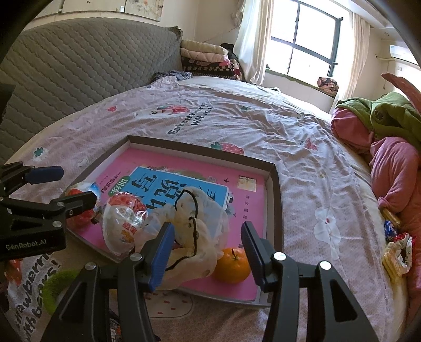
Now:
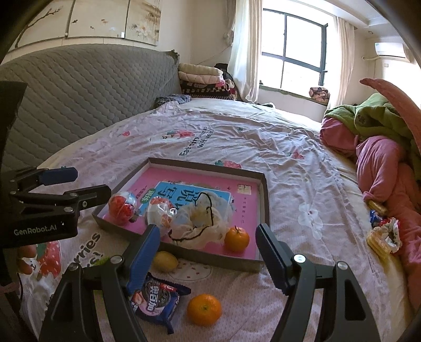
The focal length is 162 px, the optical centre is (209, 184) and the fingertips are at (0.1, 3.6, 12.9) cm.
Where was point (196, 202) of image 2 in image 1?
[177, 203]
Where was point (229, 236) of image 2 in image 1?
[221, 263]
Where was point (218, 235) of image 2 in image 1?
[203, 271]
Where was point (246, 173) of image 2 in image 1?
[250, 161]
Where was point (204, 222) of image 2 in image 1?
[185, 236]
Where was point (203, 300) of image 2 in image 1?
out of view
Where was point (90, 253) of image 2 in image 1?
[48, 261]
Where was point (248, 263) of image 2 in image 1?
[246, 306]
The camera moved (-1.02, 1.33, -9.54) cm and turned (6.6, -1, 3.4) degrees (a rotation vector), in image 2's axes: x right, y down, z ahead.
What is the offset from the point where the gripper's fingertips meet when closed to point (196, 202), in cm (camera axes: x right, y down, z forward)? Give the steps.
Same point in image 1: (177, 203)
Lens distortion: small
Corrected for the turn = (177, 203) rotated by (-6.6, 1, -3.4) degrees = (181, 224)
Shift in y = 224 − 202 = 22 px
Pixels from centre = 224 − 184 = 40 px
Depth = (focal length × move down − pixels from centre × move ahead) / shift = (162 × 1.33 − 40 × (-9.54)) / 22 = (215.46 − (-381.6)) / 22 = 597.06 / 22 = 27.1 cm
Right of the camera ≈ -2.0 cm
Down from the camera ≈ 3.1 cm
Offset = (right, down, depth) − fingertips = (-2.0, 3.1, 27.1) − (0.1, 3.6, 12.9) = (-2.1, -0.5, 14.2) cm
Between the fingers? no
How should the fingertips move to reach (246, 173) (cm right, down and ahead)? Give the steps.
Same point in image 1: (250, 161)
Lens distortion: small
Corrected for the turn = (250, 161) rotated by (-6.6, 1, -3.4) degrees = (252, 177)
Shift in x = 252 − 246 = 6 px, too small to triangulate
Depth ≈ 37.3 cm
Right of the camera ≈ 8.8 cm
Down from the camera ≈ -2.5 cm
Offset = (right, down, depth) − fingertips = (8.8, -2.5, 37.3) − (0.1, 3.6, 12.9) = (8.7, -6.1, 24.4) cm
Between the fingers? no
